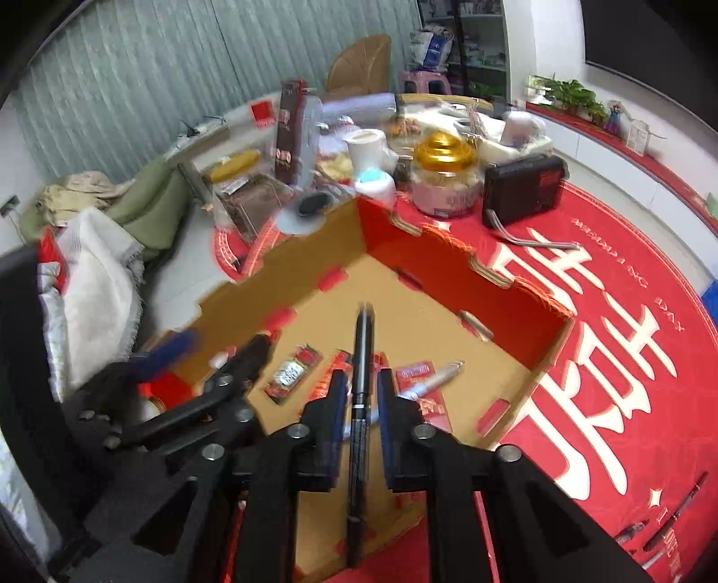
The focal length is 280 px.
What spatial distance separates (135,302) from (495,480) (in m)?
1.177

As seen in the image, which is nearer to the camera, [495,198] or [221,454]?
[221,454]

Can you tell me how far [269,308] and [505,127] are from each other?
1.236 feet

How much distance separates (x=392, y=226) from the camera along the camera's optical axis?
0.868ft

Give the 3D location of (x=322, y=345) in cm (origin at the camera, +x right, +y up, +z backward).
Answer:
(-4.1, -4.0, -28.3)

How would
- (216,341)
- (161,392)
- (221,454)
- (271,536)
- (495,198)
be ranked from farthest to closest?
(495,198) → (216,341) → (161,392) → (221,454) → (271,536)

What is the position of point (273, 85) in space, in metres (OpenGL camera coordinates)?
(-0.648, 1.628, -1.471)

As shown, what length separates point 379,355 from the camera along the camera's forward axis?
25.6 cm

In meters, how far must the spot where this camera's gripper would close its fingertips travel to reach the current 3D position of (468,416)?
0.134

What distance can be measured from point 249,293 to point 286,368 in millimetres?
85

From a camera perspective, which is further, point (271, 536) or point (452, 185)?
point (452, 185)

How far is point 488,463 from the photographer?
0.068 metres

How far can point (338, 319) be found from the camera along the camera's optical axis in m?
0.299

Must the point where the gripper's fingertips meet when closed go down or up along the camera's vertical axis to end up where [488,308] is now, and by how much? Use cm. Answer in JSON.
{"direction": "up", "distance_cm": 3.5}

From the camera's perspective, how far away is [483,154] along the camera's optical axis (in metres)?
0.321

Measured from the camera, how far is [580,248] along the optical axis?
293 mm

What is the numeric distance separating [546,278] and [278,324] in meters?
0.323

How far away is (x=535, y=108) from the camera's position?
114.2cm

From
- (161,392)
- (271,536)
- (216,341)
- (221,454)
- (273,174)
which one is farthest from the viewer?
(273,174)

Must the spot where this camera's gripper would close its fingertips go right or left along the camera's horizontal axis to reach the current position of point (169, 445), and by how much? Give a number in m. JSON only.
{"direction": "left", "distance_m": 0.071}

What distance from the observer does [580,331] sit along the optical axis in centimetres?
23.0

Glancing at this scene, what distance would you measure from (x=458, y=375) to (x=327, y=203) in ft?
1.100

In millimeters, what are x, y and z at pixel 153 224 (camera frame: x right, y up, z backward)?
(-1095, 437, -1106)

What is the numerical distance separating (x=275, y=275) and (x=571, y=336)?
1.049ft

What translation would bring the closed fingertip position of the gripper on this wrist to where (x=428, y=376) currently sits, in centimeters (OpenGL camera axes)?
(5.6, -2.3, -9.8)

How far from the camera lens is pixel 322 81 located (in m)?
1.597

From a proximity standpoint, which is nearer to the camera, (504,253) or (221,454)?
(221,454)
